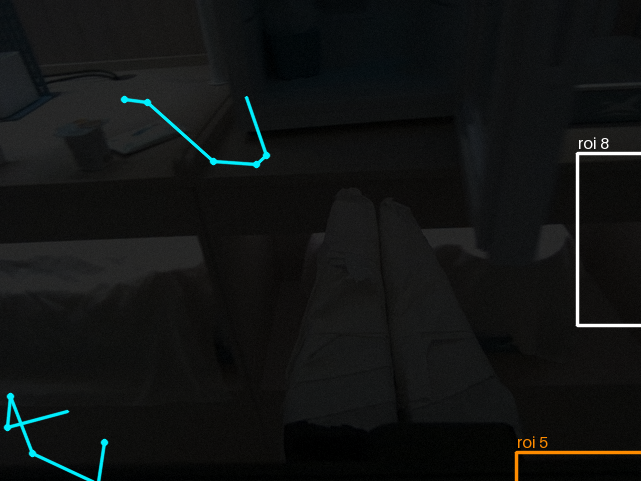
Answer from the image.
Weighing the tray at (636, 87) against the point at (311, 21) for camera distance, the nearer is the tray at (636, 87).
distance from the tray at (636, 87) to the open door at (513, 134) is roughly 480mm
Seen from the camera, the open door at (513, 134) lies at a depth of 307mm.
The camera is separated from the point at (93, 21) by 1151mm.
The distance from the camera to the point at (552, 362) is 886mm.
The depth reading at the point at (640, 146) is 583mm.
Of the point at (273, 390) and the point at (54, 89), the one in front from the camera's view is the point at (273, 390).
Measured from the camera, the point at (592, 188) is 583mm away.
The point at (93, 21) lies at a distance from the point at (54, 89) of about 227mm.
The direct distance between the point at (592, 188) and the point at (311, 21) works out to 514mm.
